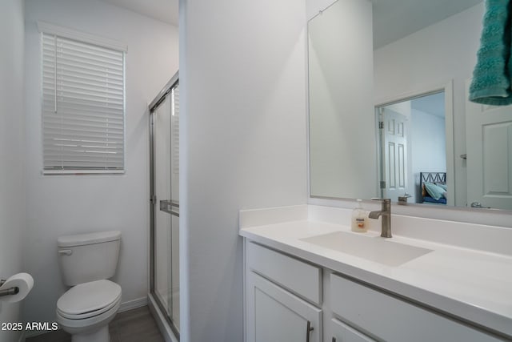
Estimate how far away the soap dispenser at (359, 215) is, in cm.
114.4
